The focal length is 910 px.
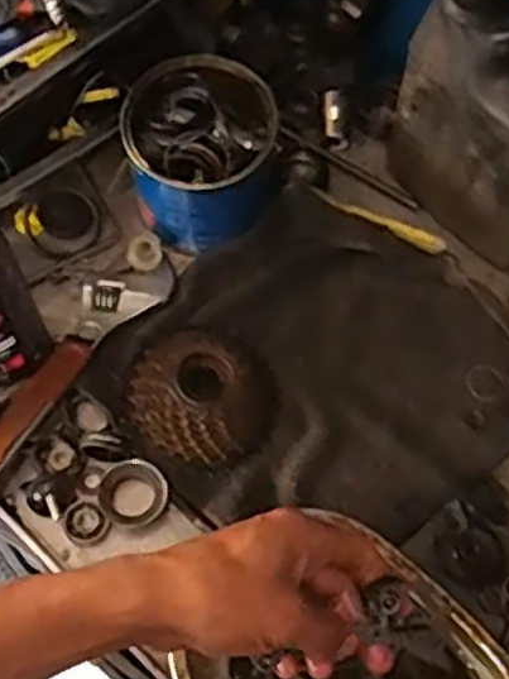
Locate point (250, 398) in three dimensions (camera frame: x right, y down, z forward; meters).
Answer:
(-0.003, 0.041, 0.620)

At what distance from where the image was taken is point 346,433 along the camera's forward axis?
0.61 meters

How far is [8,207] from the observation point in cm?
66.5

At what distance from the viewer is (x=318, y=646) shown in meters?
0.45

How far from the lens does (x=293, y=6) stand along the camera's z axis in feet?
2.37

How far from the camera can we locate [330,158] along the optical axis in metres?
0.70

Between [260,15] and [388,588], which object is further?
[260,15]

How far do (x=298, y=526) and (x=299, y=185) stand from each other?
298 mm

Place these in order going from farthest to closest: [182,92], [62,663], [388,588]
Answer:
[182,92] → [388,588] → [62,663]

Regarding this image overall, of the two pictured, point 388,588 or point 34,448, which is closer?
point 388,588

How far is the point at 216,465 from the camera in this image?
0.60 meters

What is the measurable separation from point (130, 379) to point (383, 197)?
24.5 centimetres

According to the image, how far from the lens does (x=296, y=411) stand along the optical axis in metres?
0.62

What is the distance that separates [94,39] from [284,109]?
17.0 cm

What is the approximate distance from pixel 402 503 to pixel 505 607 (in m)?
0.09

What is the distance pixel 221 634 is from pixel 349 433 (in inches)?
8.65

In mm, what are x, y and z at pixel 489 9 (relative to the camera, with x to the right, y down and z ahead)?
(131, -182, 528)

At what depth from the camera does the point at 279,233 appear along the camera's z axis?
66.9 cm

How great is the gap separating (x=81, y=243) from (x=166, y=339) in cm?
10.3

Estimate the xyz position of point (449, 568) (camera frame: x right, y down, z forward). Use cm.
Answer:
(12.4, 14.6, 56.9)

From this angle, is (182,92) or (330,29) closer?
(182,92)

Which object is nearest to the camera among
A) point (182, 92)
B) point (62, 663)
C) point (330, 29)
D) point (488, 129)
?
point (62, 663)

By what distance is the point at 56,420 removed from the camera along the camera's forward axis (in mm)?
602
